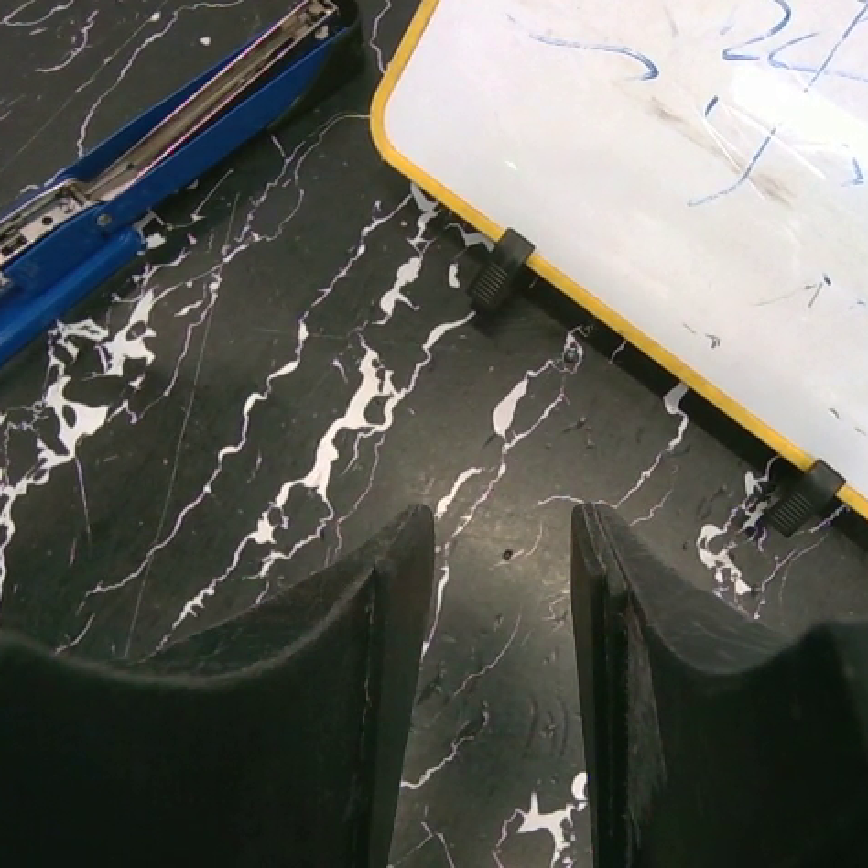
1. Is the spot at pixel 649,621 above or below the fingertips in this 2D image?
Below.
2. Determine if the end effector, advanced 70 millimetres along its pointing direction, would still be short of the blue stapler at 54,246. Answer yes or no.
Yes.
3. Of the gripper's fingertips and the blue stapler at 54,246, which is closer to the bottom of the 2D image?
The gripper's fingertips.
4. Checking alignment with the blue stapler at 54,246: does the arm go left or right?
Left.
